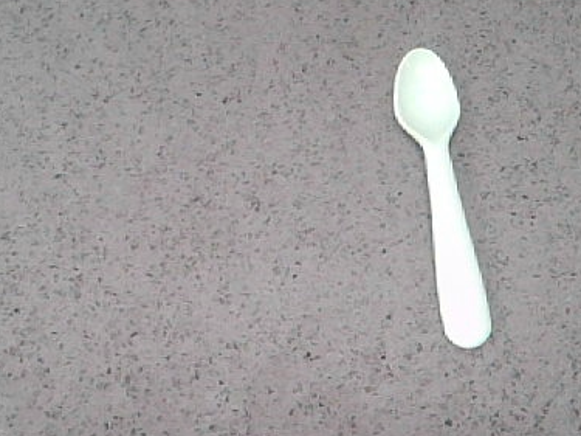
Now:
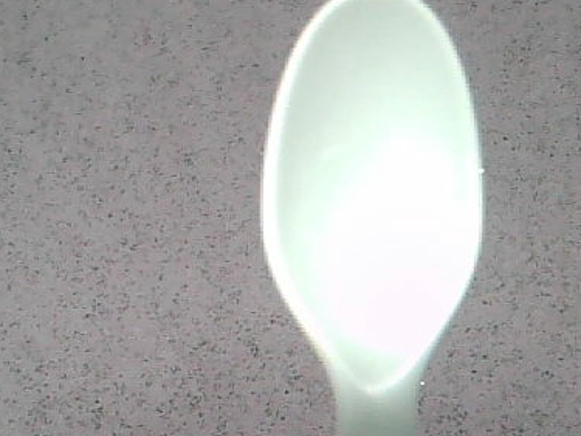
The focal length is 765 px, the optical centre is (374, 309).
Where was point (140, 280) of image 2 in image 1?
[117, 135]
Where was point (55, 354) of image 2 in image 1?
[23, 220]
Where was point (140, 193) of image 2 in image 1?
[111, 41]
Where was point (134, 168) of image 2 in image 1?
[102, 15]
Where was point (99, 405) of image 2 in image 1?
[79, 273]
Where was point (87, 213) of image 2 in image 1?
[51, 66]
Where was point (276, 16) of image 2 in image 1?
out of view
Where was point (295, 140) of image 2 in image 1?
moved
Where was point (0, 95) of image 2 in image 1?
out of view
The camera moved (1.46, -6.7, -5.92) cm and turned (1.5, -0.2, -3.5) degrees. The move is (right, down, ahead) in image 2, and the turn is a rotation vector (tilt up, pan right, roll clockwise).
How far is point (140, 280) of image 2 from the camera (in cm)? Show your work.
Match in image 1: (117, 135)
Lens distortion: small
Without the rotation = (117, 135) rotated by (-1.5, 0.2, 3.5) degrees = (132, 141)
Shift in y = 141 − 280 = -139 px
Pixels from centre = 141 − 309 = -168 px
Depth = (focal length × move down − pixels from centre × move ahead) ÷ shift = (765 × (-6.7) − (-168) × (-5.92)) ÷ (-139) = (-5125.5 − 994.56) ÷ (-139) = -6120.06 ÷ (-139) = 44.0 cm
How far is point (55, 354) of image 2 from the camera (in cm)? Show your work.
Match in image 1: (23, 220)
Lens distortion: small
Without the rotation = (23, 220) rotated by (-1.5, 0.2, 3.5) degrees = (33, 219)
Shift in y = 219 − 354 = -135 px
Pixels from centre = 219 − 309 = -90 px
Depth = (focal length × move down − pixels from centre × move ahead) ÷ shift = (765 × (-6.7) − (-90) × (-5.92)) ÷ (-135) = (-5125.5 − 532.8) ÷ (-135) = -5658.3 ÷ (-135) = 41.9 cm
